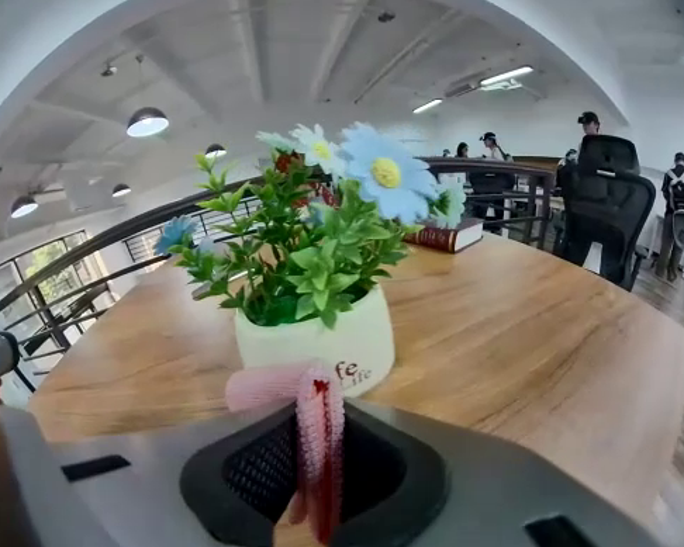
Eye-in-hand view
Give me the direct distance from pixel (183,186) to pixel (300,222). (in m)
Around 6.70 meters, point to point.

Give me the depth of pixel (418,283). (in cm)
The depth is 30 centimeters.

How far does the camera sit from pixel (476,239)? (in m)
Looks like 0.46 meters.

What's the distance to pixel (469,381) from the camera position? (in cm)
The depth is 15 centimeters.

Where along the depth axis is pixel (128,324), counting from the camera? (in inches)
Close to 11 inches.

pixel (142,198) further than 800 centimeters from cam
No.

